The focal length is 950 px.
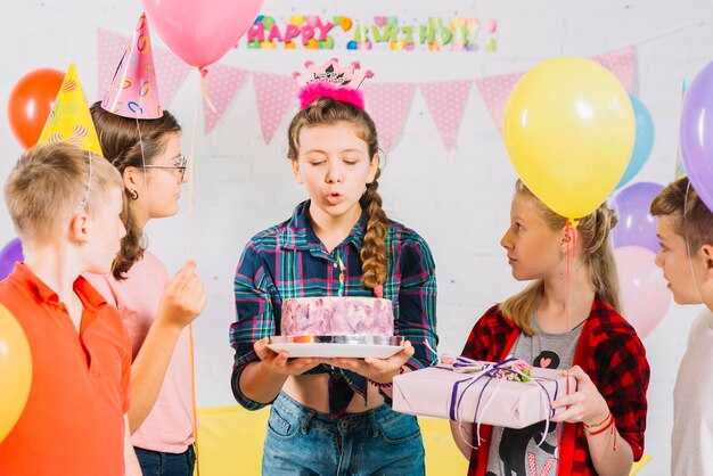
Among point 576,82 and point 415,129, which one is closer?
point 576,82

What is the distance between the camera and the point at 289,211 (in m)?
3.34

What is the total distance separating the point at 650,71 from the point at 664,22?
0.18 metres

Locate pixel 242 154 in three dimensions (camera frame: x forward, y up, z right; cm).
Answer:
(333, 29, -40)

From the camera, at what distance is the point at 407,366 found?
2.07m

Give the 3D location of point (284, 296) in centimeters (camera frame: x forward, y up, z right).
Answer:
(209, -13, -16)

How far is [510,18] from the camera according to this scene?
3.38 metres

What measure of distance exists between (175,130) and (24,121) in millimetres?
705

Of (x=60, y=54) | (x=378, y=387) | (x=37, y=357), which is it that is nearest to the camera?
(x=37, y=357)

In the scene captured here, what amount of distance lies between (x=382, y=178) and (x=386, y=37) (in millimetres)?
501

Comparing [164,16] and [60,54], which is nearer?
[164,16]

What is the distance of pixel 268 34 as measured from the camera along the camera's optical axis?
335cm

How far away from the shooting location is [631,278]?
113 inches

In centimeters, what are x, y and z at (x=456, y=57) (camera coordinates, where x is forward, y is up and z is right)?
(337, 64, 35)

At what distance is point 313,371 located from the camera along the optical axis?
2.07m

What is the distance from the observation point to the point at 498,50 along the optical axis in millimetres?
3367

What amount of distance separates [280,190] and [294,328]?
57.3 inches

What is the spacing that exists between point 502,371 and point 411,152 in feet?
5.37

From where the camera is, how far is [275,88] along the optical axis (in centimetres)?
332

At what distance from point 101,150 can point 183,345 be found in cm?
50

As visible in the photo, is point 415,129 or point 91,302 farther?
point 415,129

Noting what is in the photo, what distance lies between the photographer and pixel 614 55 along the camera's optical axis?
11.1ft

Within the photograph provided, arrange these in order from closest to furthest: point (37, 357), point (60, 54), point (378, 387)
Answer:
point (37, 357), point (378, 387), point (60, 54)
